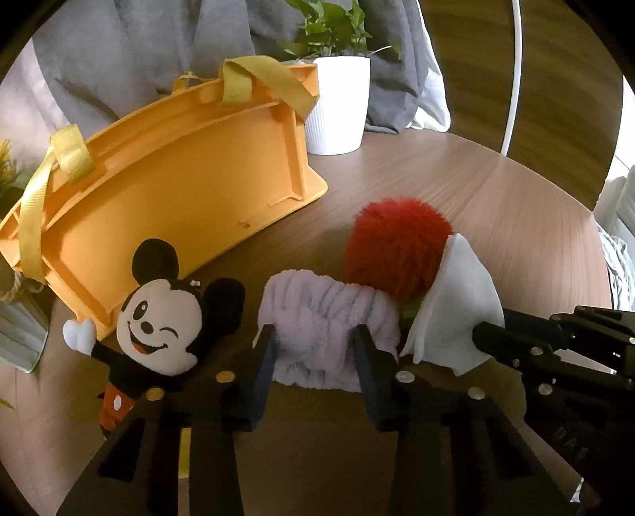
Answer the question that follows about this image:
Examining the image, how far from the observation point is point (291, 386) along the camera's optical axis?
12.9 cm

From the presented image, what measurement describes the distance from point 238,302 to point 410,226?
0.111 m

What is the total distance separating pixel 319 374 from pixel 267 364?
37 millimetres

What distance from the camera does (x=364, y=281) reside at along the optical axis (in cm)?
12.9

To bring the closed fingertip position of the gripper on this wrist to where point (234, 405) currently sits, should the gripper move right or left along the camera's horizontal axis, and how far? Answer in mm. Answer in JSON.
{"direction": "left", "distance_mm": 26}

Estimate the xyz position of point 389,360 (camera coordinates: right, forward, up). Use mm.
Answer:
(29, 88, -35)

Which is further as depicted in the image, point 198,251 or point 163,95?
point 163,95

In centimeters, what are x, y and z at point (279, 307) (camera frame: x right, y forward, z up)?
(-1.8, 12.0, -1.9)

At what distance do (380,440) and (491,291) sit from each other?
106 mm

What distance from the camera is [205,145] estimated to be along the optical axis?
0.141m

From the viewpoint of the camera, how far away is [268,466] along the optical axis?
9.7 cm

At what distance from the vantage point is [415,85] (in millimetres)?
336

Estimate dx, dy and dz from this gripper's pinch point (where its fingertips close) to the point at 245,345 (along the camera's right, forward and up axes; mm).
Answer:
(-44, 17, -14)

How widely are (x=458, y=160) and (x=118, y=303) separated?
1.586ft

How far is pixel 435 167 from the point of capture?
30.3cm

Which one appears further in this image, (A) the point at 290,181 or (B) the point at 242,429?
(A) the point at 290,181

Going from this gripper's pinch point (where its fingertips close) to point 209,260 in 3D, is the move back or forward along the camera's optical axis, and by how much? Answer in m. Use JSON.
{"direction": "forward", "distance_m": 0.058}

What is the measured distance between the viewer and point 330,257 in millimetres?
194

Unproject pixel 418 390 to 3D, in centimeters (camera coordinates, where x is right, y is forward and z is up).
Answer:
(3.4, 6.8, -4.0)

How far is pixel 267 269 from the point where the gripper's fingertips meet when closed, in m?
0.078

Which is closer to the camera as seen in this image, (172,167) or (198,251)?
(172,167)

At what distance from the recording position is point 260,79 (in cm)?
12.1

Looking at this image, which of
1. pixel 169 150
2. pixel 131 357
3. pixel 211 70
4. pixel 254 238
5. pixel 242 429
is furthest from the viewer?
pixel 211 70

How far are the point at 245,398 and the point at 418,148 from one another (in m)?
0.430

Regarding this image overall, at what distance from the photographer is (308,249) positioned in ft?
0.660

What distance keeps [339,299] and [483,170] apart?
370 mm

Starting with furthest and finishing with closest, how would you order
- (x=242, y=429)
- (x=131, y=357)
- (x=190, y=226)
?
(x=190, y=226) > (x=131, y=357) > (x=242, y=429)
